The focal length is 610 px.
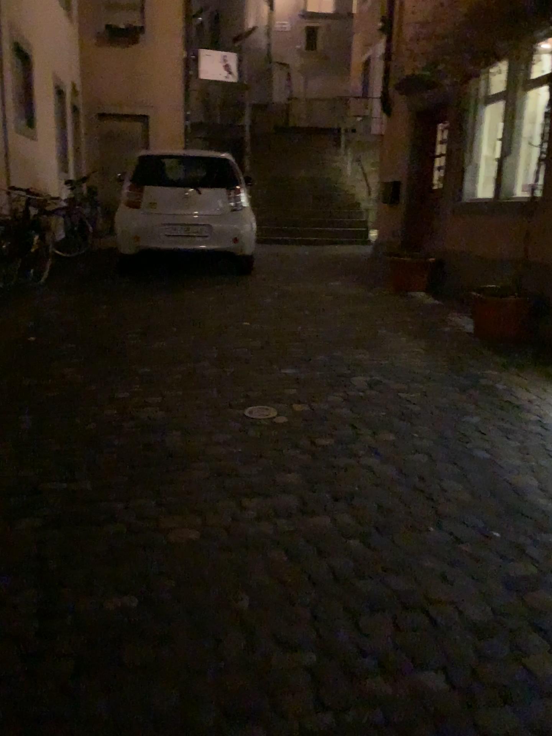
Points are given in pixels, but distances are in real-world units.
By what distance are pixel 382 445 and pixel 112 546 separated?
1404 mm

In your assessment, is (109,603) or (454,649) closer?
(454,649)

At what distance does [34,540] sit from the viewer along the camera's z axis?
2.23m

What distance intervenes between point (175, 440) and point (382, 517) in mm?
1166

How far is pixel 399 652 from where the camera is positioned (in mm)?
1749

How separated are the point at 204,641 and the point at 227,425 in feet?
5.04

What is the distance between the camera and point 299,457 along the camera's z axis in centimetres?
291

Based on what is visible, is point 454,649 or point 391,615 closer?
point 454,649

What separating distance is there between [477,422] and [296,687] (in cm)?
205

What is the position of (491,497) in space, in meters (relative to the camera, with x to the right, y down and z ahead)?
(0.91, 0.57, 2.55)

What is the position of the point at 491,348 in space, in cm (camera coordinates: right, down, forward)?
(165, -9, 466)

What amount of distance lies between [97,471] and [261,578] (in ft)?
3.47

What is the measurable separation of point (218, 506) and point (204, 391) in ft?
4.30

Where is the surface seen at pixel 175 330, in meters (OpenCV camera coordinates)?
(-0.81, -0.24, 4.95)

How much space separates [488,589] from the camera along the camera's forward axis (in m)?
2.00

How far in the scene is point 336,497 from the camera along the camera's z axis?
2553 millimetres

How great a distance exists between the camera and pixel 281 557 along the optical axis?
2160mm

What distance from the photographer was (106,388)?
3.75 metres

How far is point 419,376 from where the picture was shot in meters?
3.98

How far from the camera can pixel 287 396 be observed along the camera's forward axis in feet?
11.9
